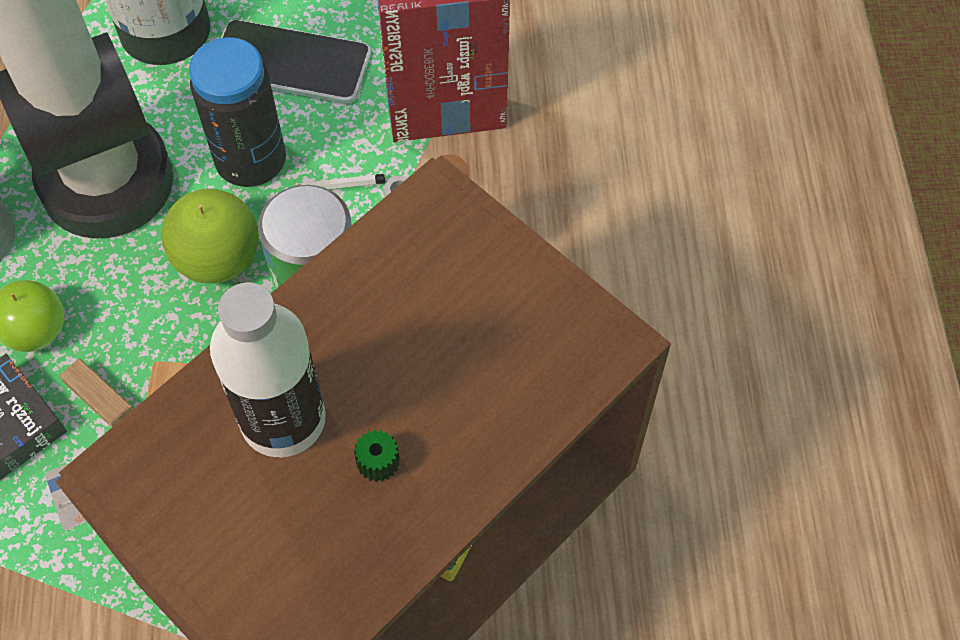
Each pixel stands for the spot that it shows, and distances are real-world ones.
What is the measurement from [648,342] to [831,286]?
1.130 feet

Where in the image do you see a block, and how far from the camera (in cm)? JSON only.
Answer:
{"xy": [95, 392], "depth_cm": 110.0}

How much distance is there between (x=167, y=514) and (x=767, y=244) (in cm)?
60.0

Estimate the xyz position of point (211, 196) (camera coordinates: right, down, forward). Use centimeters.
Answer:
(-22.4, -10.3, 112.4)

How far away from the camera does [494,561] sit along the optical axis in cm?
104.2

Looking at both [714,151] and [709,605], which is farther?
[714,151]

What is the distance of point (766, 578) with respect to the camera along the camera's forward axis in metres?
1.047

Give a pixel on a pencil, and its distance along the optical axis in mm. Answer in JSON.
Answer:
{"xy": [349, 181], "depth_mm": 1206}

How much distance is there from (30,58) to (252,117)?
19.1 cm

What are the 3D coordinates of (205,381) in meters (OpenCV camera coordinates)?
(-0.178, 0.040, 0.873)

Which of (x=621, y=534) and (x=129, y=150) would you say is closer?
(x=621, y=534)

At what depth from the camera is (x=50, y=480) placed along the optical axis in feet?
3.555

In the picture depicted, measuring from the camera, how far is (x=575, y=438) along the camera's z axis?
0.857 metres

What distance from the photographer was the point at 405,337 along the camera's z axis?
34.94 inches

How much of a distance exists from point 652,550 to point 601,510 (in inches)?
2.00

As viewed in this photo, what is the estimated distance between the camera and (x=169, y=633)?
1.028 m

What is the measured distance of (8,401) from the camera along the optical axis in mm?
1088

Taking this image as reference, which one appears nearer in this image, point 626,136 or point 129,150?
point 129,150

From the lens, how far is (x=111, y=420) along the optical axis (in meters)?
1.089
